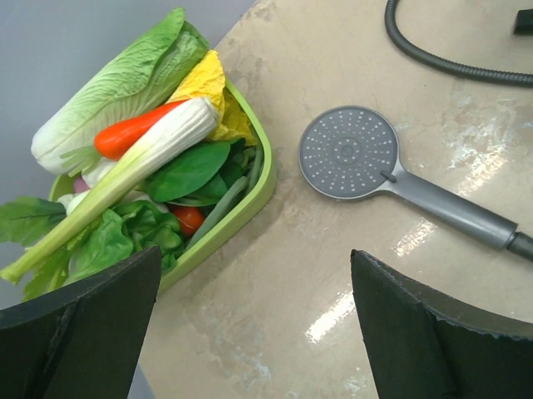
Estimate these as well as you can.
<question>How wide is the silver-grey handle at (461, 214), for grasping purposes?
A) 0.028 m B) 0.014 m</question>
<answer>A</answer>
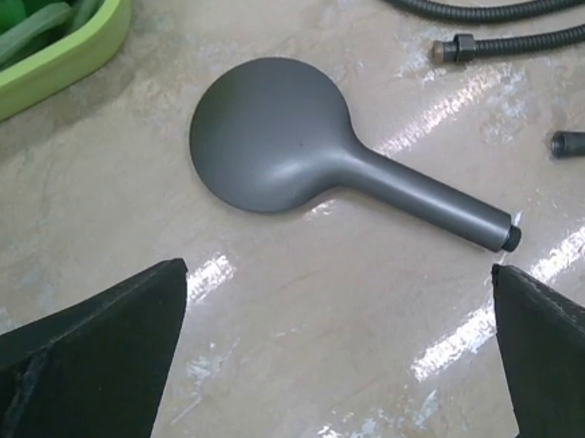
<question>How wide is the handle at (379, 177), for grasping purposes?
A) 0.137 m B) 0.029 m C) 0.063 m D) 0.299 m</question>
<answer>B</answer>
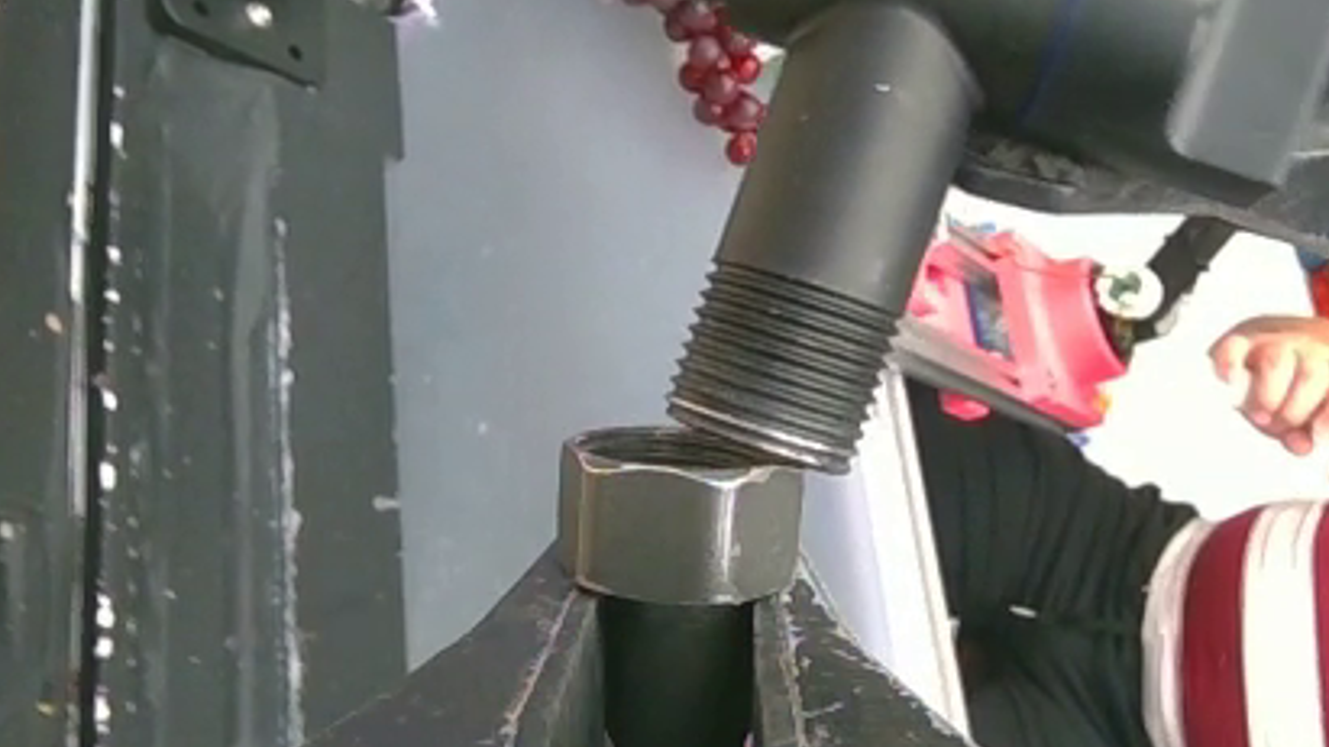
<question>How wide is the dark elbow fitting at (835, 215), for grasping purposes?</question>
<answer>0.018 m</answer>
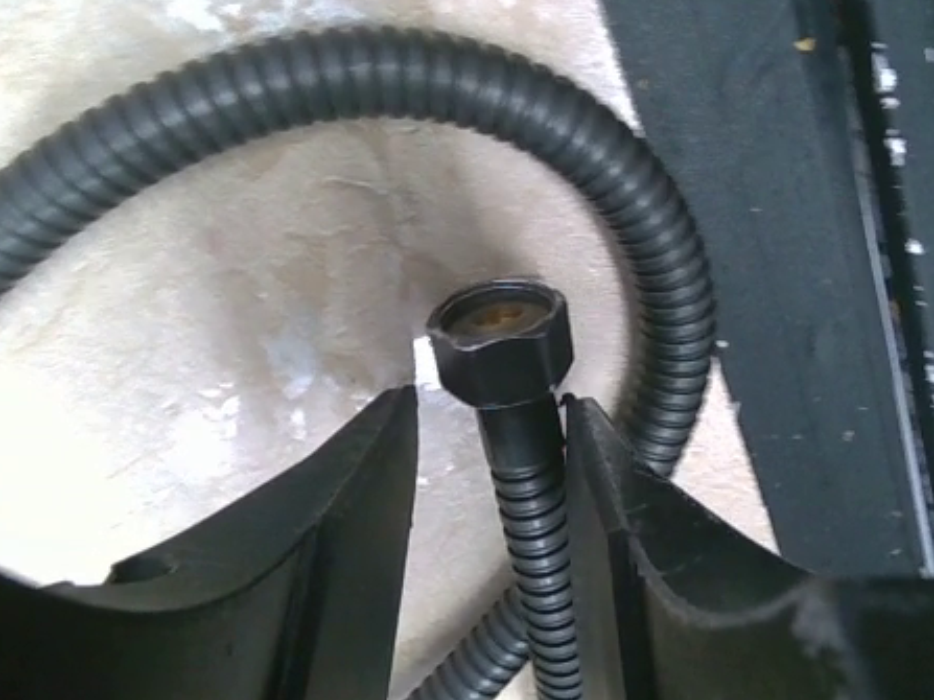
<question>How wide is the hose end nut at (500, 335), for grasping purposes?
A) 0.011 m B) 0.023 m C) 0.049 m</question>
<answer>B</answer>
